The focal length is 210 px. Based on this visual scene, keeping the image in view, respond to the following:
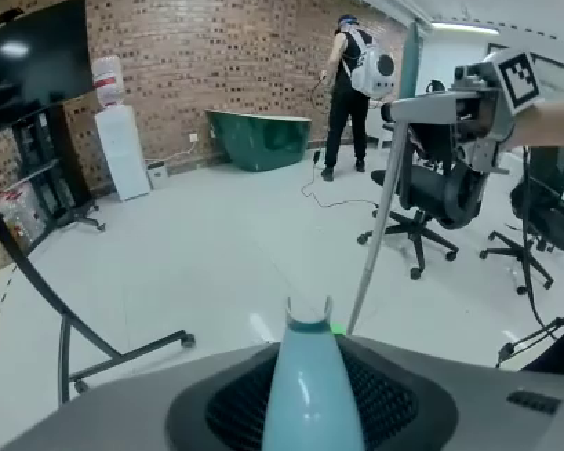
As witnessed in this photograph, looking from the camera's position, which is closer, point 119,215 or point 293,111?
point 119,215

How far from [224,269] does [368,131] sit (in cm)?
350.9

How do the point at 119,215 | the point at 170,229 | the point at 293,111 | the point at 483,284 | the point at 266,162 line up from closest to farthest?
the point at 483,284
the point at 170,229
the point at 119,215
the point at 266,162
the point at 293,111

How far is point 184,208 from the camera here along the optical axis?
1570mm

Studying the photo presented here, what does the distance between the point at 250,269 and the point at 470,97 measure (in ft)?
3.422

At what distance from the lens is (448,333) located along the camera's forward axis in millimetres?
680

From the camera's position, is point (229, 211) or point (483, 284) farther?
point (229, 211)

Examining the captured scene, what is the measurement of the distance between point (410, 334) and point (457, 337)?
0.792 ft

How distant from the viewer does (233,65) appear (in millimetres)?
1929

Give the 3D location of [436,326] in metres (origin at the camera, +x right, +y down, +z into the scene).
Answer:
(0.689, 0.451, 0.720)

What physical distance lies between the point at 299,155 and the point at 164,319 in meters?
2.145

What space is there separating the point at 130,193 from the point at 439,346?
246.4 cm

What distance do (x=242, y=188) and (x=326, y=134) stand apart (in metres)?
1.917

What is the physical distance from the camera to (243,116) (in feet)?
5.783

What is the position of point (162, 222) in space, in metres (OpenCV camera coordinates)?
(-0.876, -0.027, 1.422)

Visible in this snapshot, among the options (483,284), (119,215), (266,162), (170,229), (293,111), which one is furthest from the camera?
(293,111)

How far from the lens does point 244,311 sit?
855 millimetres

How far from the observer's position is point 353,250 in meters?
1.166

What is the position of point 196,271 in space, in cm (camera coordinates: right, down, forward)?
(-45.3, 23.6, 104.7)

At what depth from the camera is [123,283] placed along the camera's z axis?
957 millimetres

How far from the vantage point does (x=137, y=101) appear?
164.0 centimetres

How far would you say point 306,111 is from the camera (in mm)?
2674

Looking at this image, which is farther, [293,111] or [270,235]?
[293,111]
